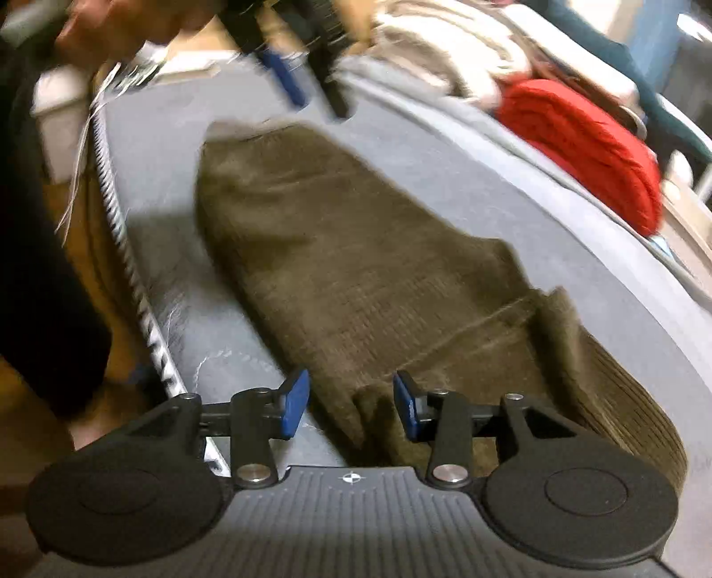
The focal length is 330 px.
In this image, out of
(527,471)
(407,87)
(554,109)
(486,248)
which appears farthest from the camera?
(407,87)

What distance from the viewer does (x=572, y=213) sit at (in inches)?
23.86

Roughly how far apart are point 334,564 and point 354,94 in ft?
2.806

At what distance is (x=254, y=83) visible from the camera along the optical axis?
0.600 metres

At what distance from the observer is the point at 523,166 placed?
69.7 cm

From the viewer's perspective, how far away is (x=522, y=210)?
529mm

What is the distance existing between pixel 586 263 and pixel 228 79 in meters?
0.835

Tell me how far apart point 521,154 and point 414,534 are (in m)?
0.912

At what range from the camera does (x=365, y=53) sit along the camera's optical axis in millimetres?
1044

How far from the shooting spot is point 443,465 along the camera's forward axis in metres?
0.061

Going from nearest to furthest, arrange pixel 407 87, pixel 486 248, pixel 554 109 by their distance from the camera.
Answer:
pixel 486 248 < pixel 554 109 < pixel 407 87

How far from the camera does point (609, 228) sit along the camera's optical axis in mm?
637

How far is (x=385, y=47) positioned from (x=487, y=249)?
1096mm

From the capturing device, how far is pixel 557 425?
0.072 meters

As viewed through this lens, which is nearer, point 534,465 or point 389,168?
point 534,465

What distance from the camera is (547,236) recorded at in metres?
0.499

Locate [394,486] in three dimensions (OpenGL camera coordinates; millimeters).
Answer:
(8, -36, -55)

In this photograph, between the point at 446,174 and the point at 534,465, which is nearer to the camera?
the point at 534,465

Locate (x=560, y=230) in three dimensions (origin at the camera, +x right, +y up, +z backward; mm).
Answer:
(392, 128, -537)

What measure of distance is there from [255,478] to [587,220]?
2.681 feet

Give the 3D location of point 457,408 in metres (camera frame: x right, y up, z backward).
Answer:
(0.029, -0.031, -0.087)

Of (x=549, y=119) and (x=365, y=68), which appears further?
(x=365, y=68)

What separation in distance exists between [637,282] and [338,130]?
68.4 cm
